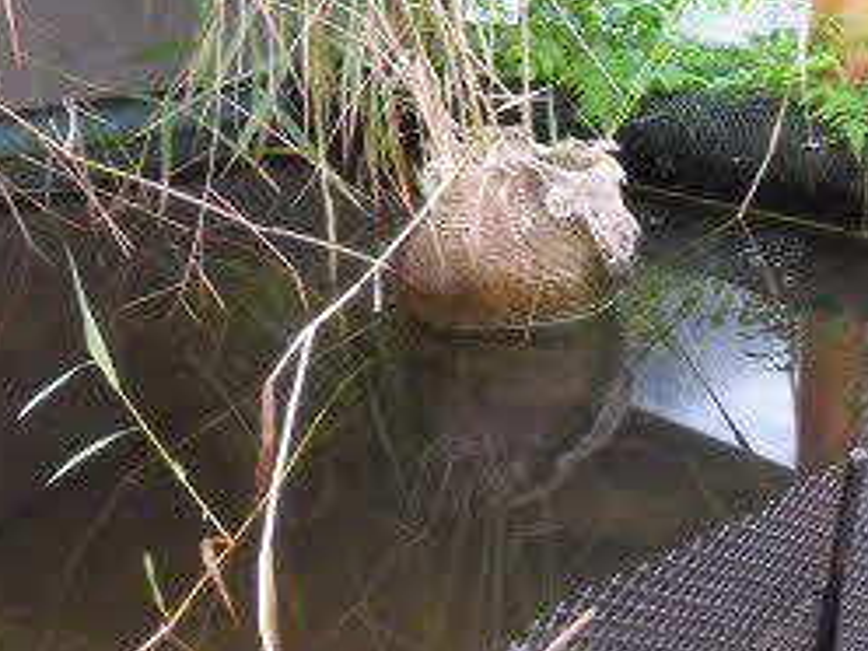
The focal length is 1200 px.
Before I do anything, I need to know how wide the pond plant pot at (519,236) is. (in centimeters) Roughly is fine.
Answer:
~25 centimeters.
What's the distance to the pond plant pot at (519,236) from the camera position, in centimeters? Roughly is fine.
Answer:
~148 centimeters.
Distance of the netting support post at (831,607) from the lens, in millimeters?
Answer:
~805 millimeters.
